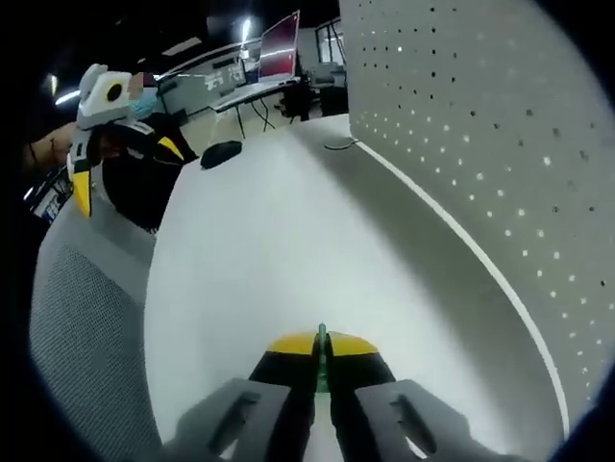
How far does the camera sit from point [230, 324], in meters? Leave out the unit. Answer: 0.157
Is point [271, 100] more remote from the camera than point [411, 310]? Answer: yes
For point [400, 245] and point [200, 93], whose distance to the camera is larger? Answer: point [200, 93]
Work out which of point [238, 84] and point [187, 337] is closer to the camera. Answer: point [187, 337]
